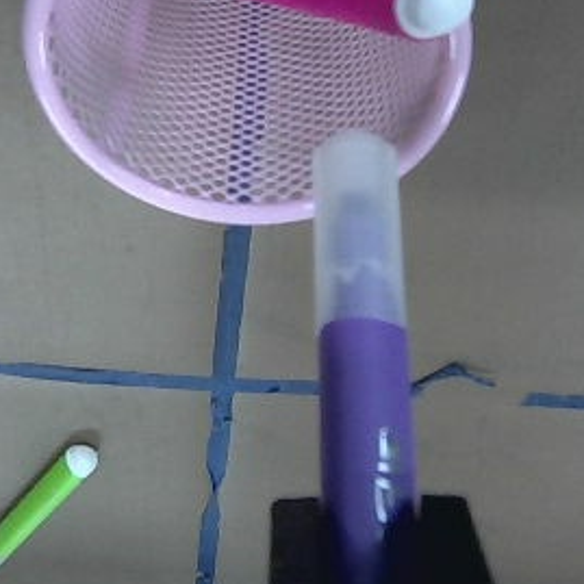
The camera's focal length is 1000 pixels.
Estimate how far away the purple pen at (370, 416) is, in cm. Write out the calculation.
Physical span ~ 1.3 cm
Edge pixels: (322, 420), (411, 414)
Span in the image = sqrt((411 - 322)**2 + (420 - 414)**2) = 89 px
Distance from the camera = focal length * physical span / span in the image = 1000 * 1.3 / 89 = 14.6 cm
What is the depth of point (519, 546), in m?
0.54
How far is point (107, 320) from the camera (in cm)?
40.4
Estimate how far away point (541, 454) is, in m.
0.48
